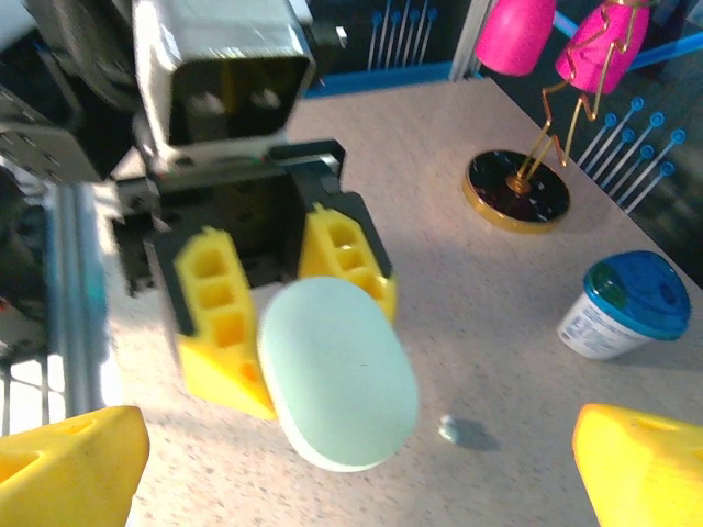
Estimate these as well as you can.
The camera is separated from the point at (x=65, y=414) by 383 mm.
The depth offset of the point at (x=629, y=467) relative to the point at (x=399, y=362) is -57 mm.
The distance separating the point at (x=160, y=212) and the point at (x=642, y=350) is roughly 547 mm.
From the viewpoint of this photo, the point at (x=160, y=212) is 150 mm away.
